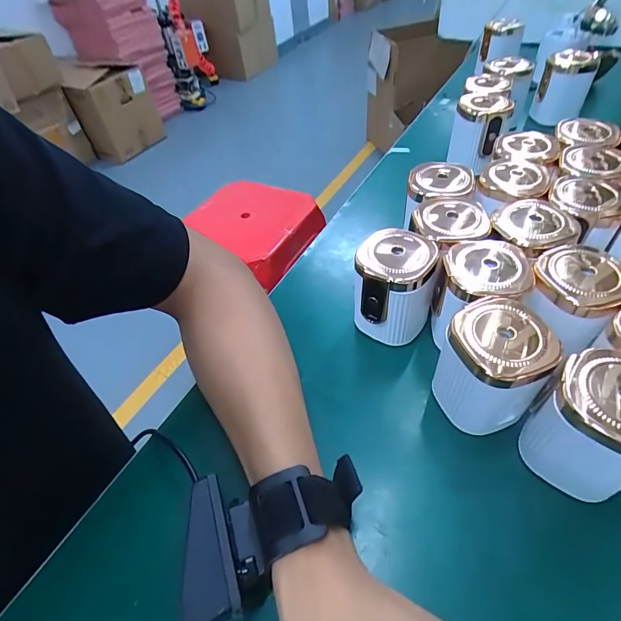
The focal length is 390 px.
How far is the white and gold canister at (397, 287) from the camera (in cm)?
29.9
